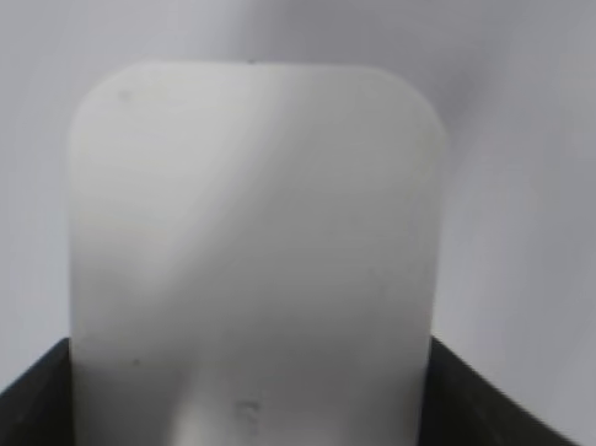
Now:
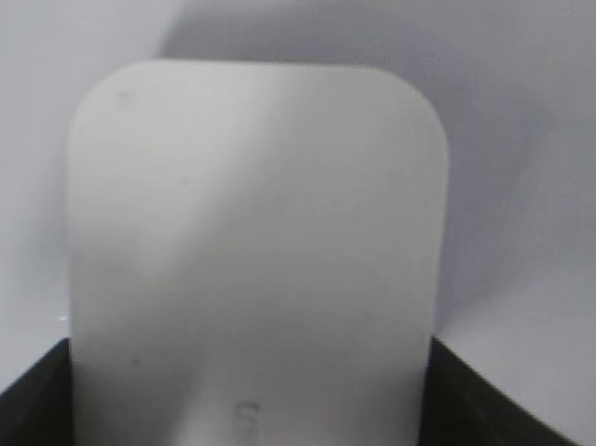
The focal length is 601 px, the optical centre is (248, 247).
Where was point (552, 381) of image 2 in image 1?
[458, 200]
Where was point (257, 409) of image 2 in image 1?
moved
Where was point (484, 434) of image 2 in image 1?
on the gripper
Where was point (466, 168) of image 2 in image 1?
[386, 59]
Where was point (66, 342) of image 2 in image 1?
on the gripper
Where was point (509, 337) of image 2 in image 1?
[426, 171]
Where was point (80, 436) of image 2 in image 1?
on the gripper
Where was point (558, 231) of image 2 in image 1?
[450, 96]
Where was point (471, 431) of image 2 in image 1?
on the gripper
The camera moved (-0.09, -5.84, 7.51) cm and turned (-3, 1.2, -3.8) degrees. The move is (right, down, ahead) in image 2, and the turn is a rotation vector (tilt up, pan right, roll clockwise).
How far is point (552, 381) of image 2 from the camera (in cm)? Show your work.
Match in image 1: (458, 200)
Lens distortion: small
Corrected for the turn = (458, 200) rotated by (3, -1.2, 3.8) degrees = (449, 182)
Disparity in y = 182 - 381 = -199 px
Pixels from centre = 182 - 247 = -65 px
Depth = (focal length · move down - pixels from centre · move ahead) / disparity = (601 · (-5.84) - (-65) · 7.51) / (-199) = (-3509.84 - (-488.15)) / (-199) = -3021.69 / (-199) = 15.2 cm
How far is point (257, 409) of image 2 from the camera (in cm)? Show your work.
Match in image 1: it moved, so can't triangulate
Depth ≈ 10.1 cm
